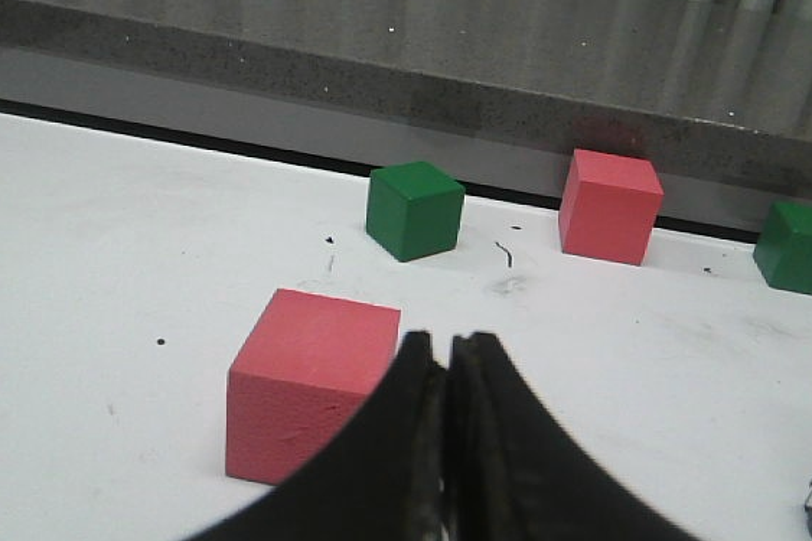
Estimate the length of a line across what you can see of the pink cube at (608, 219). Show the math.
Physical size ≈ 7.8 cm
Edge pixels: (601, 257), (620, 157)
Size in pixels = sqrt((620 - 601)^2 + (257 - 157)^2) = 102 px
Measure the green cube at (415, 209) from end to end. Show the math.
Physical size ≈ 6.8 cm
Edge pixels: (415, 162), (415, 258)
Size in pixels = 258 - 162 = 96 px
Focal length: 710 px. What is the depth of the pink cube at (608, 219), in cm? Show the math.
Distance from the camera = focal length * physical size / size in pixels = 710 * 7.8 / 102 = 54.3 cm
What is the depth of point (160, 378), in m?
0.349
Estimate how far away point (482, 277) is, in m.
0.475
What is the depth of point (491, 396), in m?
0.097
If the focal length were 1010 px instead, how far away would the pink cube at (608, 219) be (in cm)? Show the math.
Distance from the camera = focal length * physical size / size in pixels = 1010 * 7.8 / 102 = 77.2 cm
